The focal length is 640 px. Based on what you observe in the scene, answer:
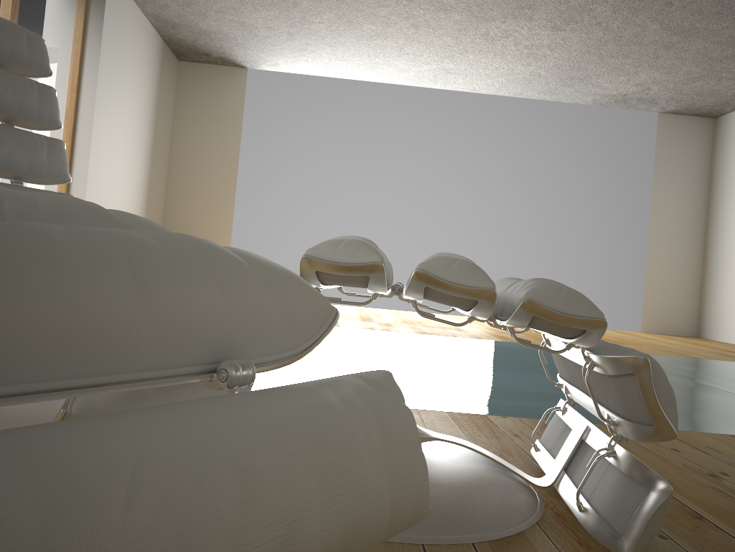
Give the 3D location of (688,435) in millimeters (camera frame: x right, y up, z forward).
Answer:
(923, -512, 1828)

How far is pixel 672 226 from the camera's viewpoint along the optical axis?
7068mm

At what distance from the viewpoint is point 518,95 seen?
693 cm

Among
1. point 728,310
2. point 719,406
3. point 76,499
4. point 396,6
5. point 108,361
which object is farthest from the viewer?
point 728,310

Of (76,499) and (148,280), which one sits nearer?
(76,499)

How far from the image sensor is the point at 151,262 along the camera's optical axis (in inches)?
16.3

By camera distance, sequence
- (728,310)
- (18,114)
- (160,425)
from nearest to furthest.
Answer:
1. (160,425)
2. (18,114)
3. (728,310)

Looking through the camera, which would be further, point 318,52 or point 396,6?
point 318,52

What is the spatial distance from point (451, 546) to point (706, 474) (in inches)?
32.3

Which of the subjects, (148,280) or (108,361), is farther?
(148,280)

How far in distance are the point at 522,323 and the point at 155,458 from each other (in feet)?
2.39

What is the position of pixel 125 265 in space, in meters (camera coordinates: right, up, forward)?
(-0.15, -0.01, 0.40)

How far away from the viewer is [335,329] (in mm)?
4043

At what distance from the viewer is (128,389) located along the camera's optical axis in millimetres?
390

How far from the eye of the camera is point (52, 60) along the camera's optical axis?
428 cm

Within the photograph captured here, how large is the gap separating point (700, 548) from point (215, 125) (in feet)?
21.3

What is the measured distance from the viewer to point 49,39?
422 cm

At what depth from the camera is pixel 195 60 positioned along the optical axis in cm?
676

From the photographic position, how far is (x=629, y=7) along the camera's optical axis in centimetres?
458

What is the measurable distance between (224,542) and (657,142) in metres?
7.67

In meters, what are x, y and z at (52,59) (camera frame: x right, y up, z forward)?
(-2.12, 1.33, 4.28)

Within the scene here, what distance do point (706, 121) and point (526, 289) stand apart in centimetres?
728

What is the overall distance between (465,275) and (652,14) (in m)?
4.58
